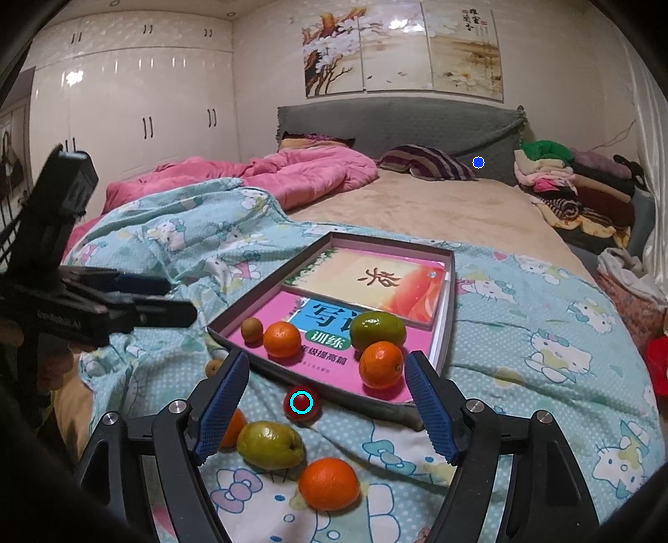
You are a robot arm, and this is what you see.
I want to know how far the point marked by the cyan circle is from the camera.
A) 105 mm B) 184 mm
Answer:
B) 184 mm
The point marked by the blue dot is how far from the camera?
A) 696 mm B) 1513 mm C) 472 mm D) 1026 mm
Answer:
B) 1513 mm
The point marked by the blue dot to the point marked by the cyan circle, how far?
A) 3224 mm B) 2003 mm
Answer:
B) 2003 mm
